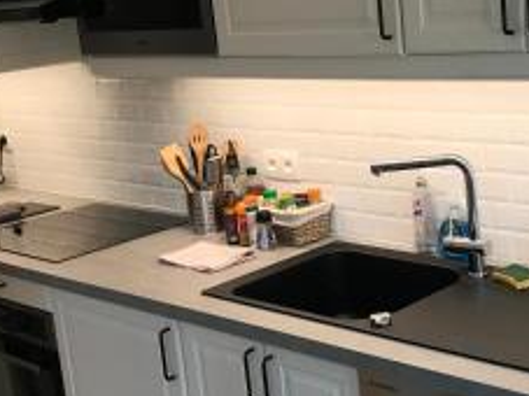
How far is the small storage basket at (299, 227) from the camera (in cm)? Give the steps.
Edges: (273, 231), (333, 220)
True size: about 16.6 cm
Apparent size = sqrt((333 - 273)^2 + (231 - 220)^2) = 61 px
Focal length: about 1030 px
Depth = focal length * true size / apparent size = 1030 * 16.6 / 61 = 280.3 cm
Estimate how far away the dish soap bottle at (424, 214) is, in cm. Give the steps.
Edges: (422, 177), (427, 252)
True size: about 19.3 cm
Apparent size = sqrt((427 - 422)^2 + (252 - 177)^2) = 75 px
Depth = focal length * true size / apparent size = 1030 * 19.3 / 75 = 265.1 cm
